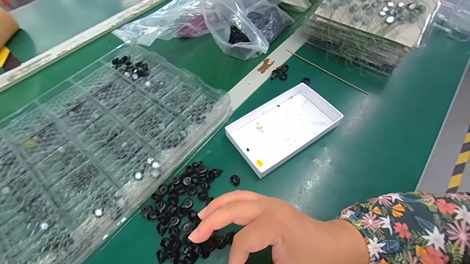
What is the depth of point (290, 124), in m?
0.361
